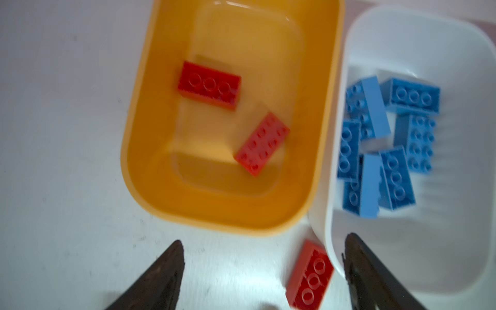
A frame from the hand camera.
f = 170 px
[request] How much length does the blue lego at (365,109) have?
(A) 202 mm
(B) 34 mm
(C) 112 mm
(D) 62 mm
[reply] D
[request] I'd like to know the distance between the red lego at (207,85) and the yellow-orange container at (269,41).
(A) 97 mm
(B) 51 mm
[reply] A
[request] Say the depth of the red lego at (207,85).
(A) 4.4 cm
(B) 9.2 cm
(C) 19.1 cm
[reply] C
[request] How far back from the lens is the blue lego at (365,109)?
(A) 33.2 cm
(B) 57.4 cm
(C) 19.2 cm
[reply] C
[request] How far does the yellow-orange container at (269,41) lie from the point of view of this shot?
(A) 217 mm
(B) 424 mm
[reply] A
